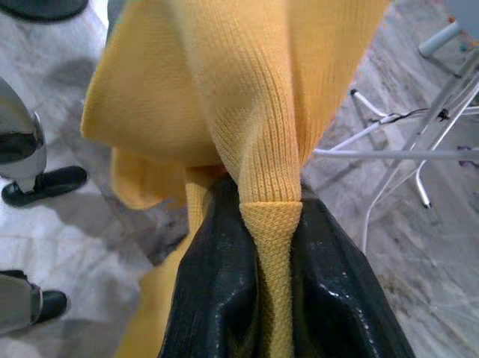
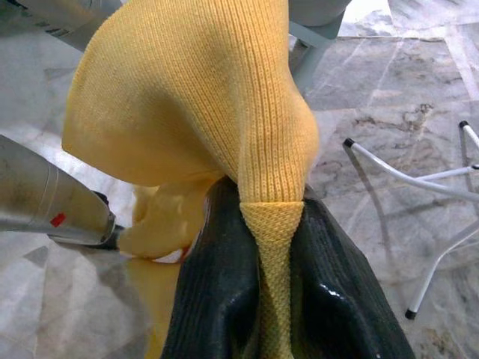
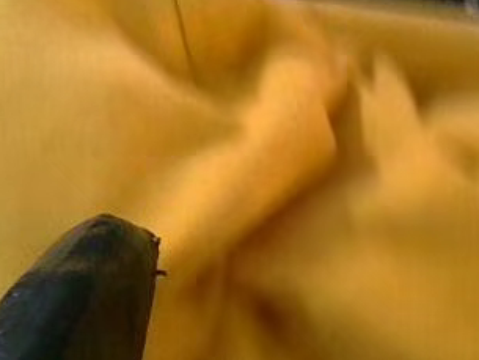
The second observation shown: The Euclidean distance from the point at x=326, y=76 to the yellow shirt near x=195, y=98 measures 1086 mm.
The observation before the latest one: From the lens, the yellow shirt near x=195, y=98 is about 77 mm away.
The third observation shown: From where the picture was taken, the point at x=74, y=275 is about 77 mm away.
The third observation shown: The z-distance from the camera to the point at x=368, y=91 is 158 mm.
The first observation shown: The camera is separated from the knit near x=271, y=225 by 63 mm.
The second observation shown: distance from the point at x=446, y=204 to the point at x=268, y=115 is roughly 1225 mm
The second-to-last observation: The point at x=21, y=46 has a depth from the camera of 888 mm.
